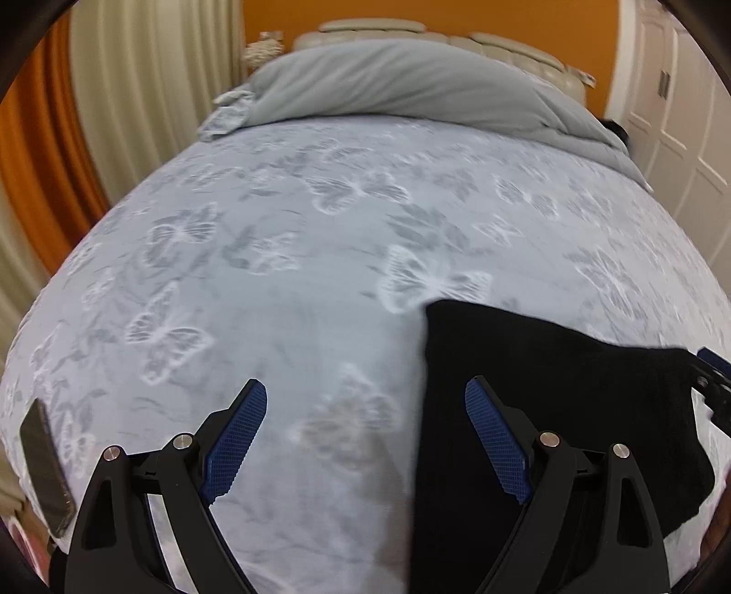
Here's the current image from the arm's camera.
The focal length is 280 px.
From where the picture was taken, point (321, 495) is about 0.149 m away.
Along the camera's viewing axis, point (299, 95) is 0.626 m out.
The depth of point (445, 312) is 0.230 m.
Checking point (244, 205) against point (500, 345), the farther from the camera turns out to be point (244, 205).
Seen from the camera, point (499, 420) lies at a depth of 0.083 m.
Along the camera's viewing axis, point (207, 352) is 0.212 m out.
